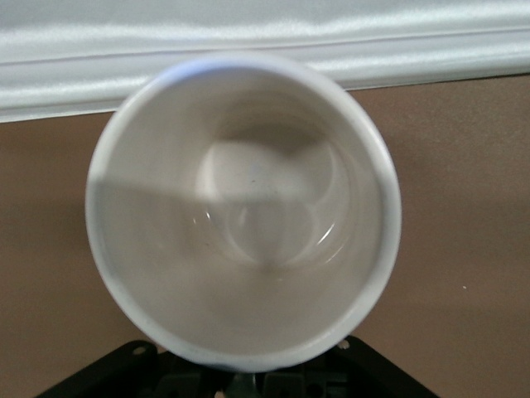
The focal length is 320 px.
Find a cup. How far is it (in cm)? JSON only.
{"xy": [243, 205], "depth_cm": 17.5}
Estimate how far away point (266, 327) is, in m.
0.12
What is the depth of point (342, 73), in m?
0.16
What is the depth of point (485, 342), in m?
0.16
